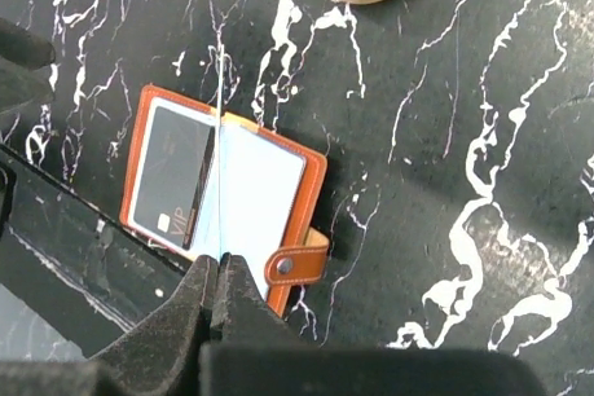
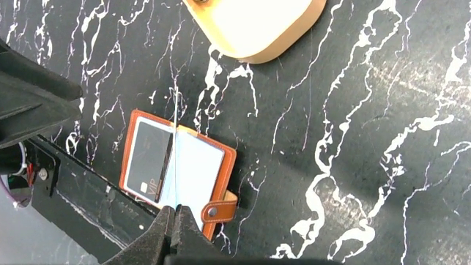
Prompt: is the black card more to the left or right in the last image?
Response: left

